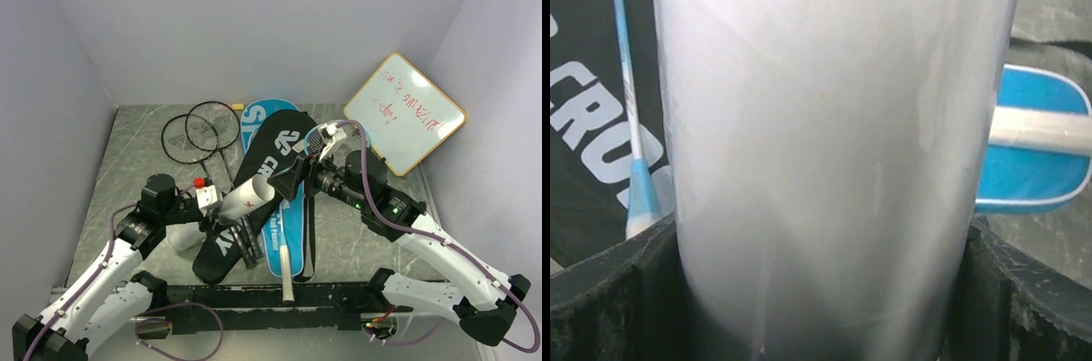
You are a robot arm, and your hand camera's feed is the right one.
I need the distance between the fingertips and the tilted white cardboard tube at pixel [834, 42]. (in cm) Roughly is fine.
Distance from the fingertips to the tilted white cardboard tube at pixel [834, 42]: 9 cm.
